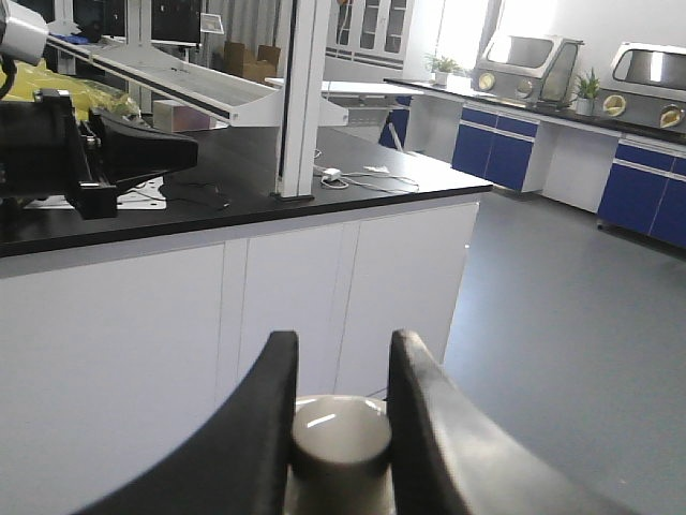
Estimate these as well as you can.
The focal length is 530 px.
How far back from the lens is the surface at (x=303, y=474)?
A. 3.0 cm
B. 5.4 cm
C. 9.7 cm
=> C
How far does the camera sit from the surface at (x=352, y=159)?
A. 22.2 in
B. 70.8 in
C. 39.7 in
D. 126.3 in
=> B
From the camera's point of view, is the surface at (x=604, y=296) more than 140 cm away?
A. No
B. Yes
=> B
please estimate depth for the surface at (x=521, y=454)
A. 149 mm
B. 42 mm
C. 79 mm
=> C
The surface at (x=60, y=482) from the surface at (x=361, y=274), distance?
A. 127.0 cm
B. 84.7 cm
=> B
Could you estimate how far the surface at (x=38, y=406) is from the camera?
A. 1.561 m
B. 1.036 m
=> B
